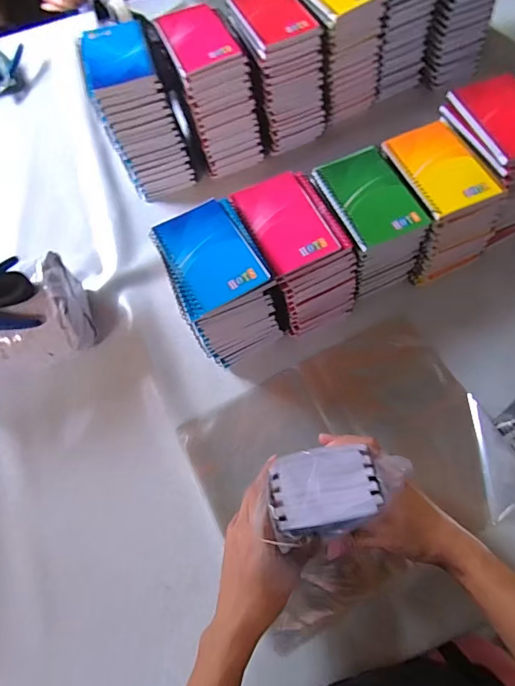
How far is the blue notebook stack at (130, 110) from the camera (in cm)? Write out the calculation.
Endpoints: (101, 26), (165, 197)
Actual size: about 27.1 cm
Apparent size = sqrt((165 - 101)^2 + (197 - 26)^2) = 183 px
Focal length: about 430 px
Distance from the camera = focal length * actual size / apparent size = 430 * 27.1 / 183 = 63.7 cm
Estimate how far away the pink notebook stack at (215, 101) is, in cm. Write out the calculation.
Endpoints: (187, 7), (248, 168)
Actual size: about 26.4 cm
Apparent size = sqrt((248 - 187)^2 + (168 - 7)^2) = 172 px
Distance from the camera = focal length * actual size / apparent size = 430 * 26.4 / 172 = 66.0 cm
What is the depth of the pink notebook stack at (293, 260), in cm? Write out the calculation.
Endpoints: (269, 177), (332, 318)
Actual size: about 19.5 cm
Apparent size = sqrt((332 - 269)^2 + (318 - 177)^2) = 154 px
Distance from the camera = focal length * actual size / apparent size = 430 * 19.5 / 154 = 54.4 cm
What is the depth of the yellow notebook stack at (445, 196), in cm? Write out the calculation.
Endpoints: (432, 121), (466, 263)
Actual size: about 19.1 cm
Apparent size = sqrt((466 - 432)^2 + (263 - 121)^2) = 146 px
Distance from the camera = focal length * actual size / apparent size = 430 * 19.1 / 146 = 56.3 cm
